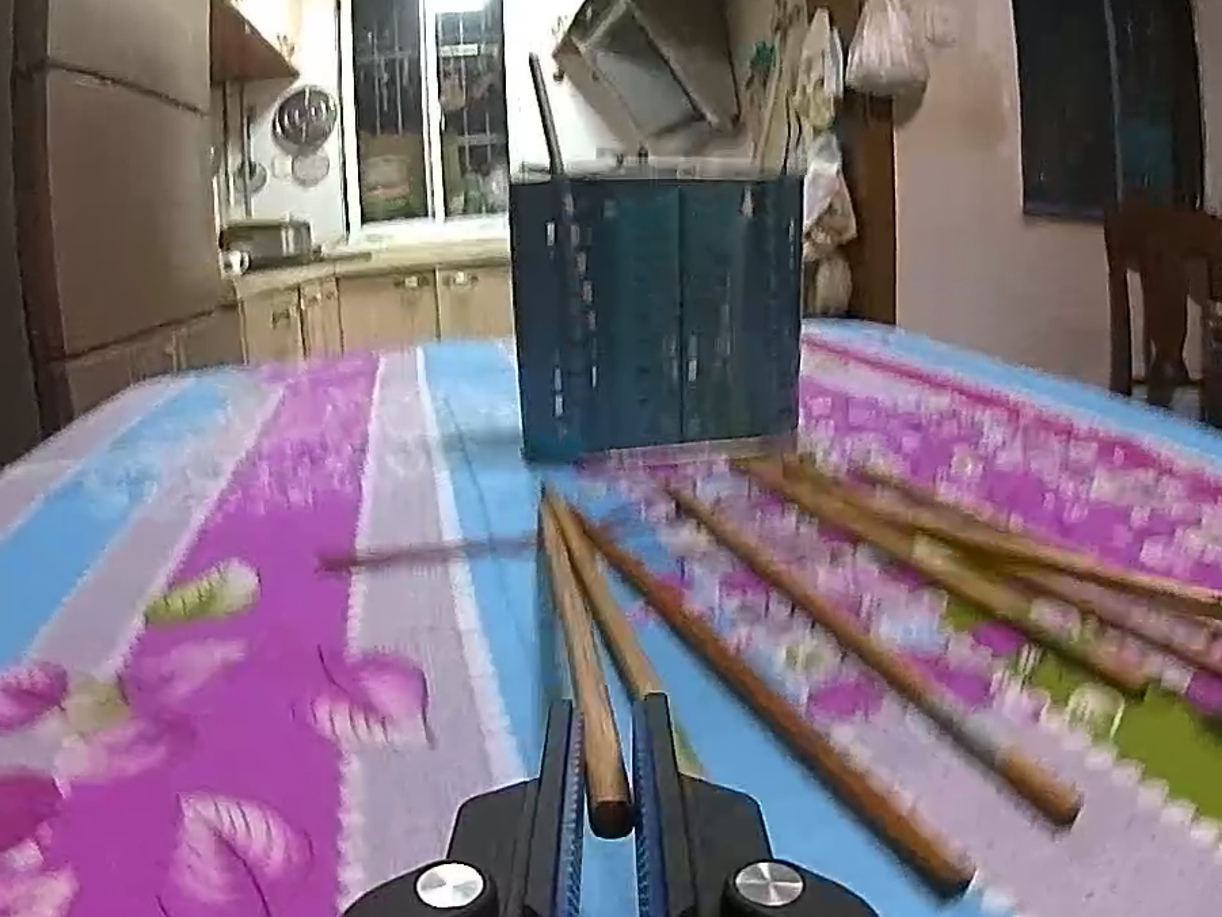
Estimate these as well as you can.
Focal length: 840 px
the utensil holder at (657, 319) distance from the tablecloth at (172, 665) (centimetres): 26
